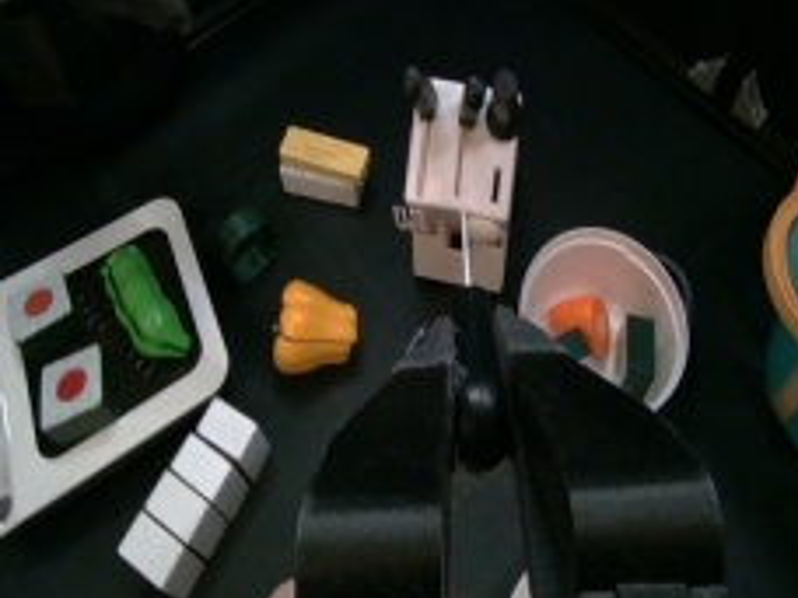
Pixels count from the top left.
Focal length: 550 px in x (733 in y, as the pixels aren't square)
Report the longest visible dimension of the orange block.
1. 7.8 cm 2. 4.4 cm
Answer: 1
